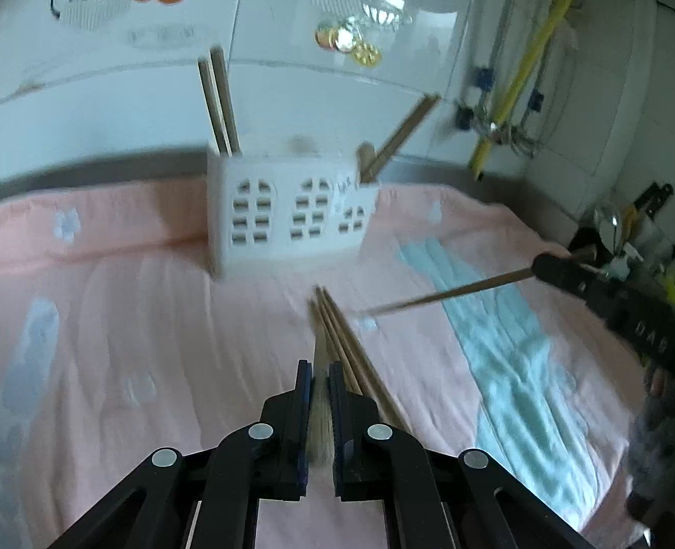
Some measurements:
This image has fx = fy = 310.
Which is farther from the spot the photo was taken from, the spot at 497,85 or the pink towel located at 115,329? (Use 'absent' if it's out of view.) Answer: the spot at 497,85
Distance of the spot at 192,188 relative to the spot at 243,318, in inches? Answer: 6.7 inches
